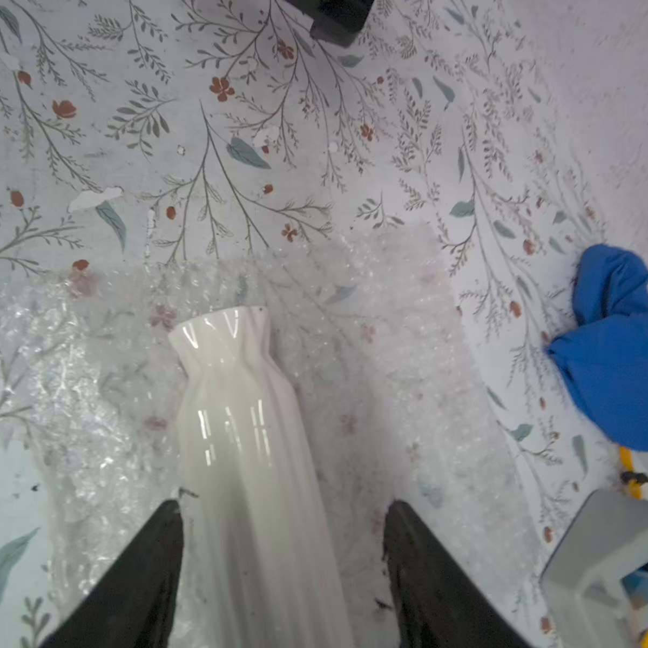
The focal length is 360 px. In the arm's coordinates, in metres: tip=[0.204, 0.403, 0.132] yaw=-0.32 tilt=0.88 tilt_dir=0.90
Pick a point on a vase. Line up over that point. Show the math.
Vase: pixel (254, 511)
Where the gripper would land: (225, 497)
Gap right in the picture: about 0.012 m
Gap up in the picture: about -0.005 m
Picture right, in the arm's axes = (cos(yaw), sin(yaw)) = (cos(-0.32), sin(-0.32)) = (0.949, -0.315)
Picture up, in the arm's axes = (-sin(yaw), cos(yaw)) = (0.315, 0.949)
Move = gap right * picture right + gap up * picture up = 0.012 * (0.949, -0.315) + (-0.005) * (0.315, 0.949) = (0.010, -0.009) m
Goal = tip + move = (0.204, 0.403) + (0.010, -0.009) = (0.214, 0.394) m
Distance to move = sqrt(0.010^2 + (-0.009)^2) = 0.013 m
Already lined up (within 0.02 m)? 0.013 < 0.02, so yes
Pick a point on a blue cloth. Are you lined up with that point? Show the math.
Blue cloth: pixel (614, 360)
Where the gripper would land: (225, 497)
Gap right in the picture: about 0.352 m
Gap up in the picture: about 0.092 m
Picture right, in the arm's axes = (cos(yaw), sin(yaw)) = (cos(-0.32), sin(-0.32)) = (0.949, -0.315)
Picture up, in the arm's axes = (-sin(yaw), cos(yaw)) = (0.315, 0.949)
Move = gap right * picture right + gap up * picture up = 0.352 * (0.949, -0.315) + 0.092 * (0.315, 0.949) = (0.363, -0.024) m
Goal = tip + move = (0.204, 0.403) + (0.363, -0.024) = (0.567, 0.379) m
Distance to move = sqrt(0.363^2 + (-0.024)^2) = 0.364 m
Lined up (within 0.02 m)? 0.364 >= 0.02, so no
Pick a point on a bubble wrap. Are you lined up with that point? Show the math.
Bubble wrap: pixel (370, 352)
Where the gripper would land: (225, 497)
Gap right in the picture: about 0.111 m
Gap up in the picture: about 0.081 m
Picture right, in the arm's axes = (cos(yaw), sin(yaw)) = (cos(-0.32), sin(-0.32)) = (0.949, -0.315)
Picture up, in the arm's axes = (-sin(yaw), cos(yaw)) = (0.315, 0.949)
Move = gap right * picture right + gap up * picture up = 0.111 * (0.949, -0.315) + 0.081 * (0.315, 0.949) = (0.131, 0.042) m
Goal = tip + move = (0.204, 0.403) + (0.131, 0.042) = (0.335, 0.445) m
Distance to move = sqrt(0.131^2 + 0.042^2) = 0.138 m
Lined up (within 0.02 m)? 0.138 >= 0.02, so no
